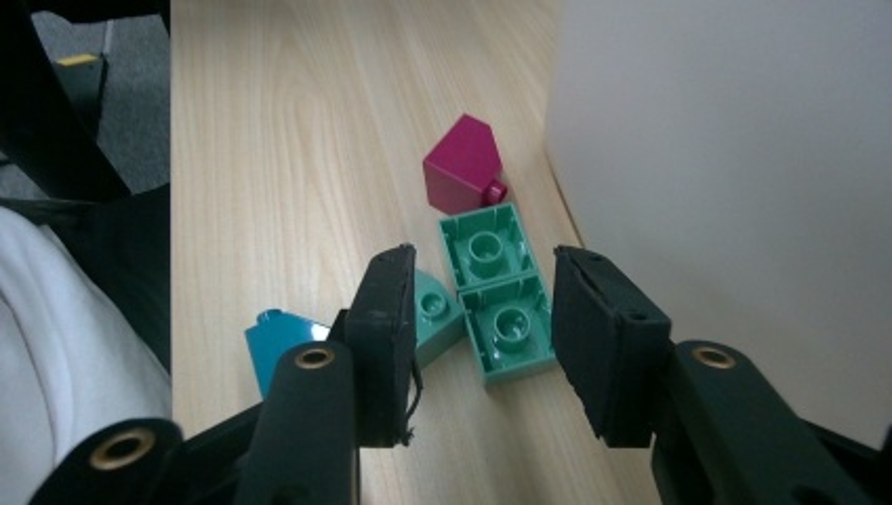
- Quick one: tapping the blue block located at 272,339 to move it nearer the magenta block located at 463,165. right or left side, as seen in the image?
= left
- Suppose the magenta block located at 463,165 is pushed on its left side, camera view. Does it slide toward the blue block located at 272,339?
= no
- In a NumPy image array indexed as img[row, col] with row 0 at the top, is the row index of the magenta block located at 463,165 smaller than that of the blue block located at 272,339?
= yes
